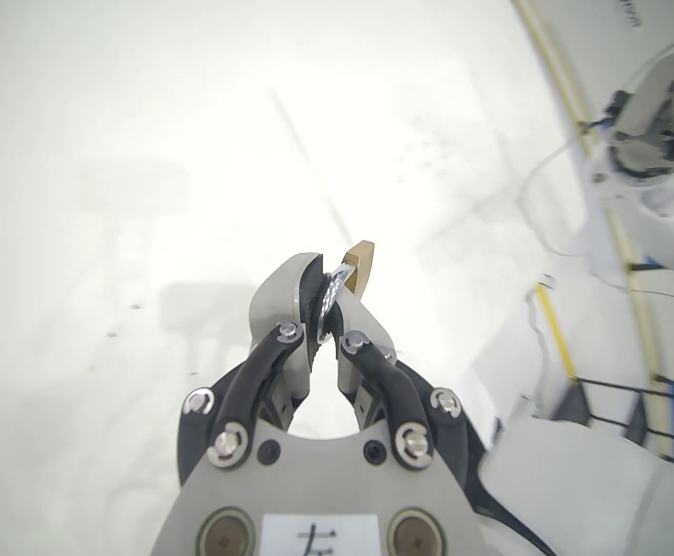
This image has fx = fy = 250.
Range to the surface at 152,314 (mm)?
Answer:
182
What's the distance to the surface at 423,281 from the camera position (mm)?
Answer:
297
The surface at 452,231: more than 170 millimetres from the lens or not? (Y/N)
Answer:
Y
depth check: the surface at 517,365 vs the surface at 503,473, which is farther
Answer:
surface at 517,365
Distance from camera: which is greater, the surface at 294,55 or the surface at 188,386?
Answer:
surface at 294,55
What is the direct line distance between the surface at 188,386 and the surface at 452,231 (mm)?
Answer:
328
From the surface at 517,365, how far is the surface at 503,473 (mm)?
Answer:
1485
